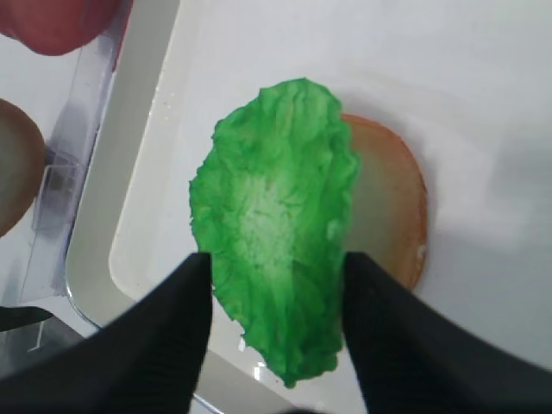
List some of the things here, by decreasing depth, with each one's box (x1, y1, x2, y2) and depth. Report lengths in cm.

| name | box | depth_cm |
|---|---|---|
| clear plastic holder | [2, 0, 132, 305] | 27.1 |
| brown bun | [0, 99, 46, 237] | 25.0 |
| red tomato | [0, 0, 122, 55] | 19.9 |
| white tray | [68, 0, 552, 413] | 17.6 |
| brown bun | [342, 115, 428, 290] | 16.0 |

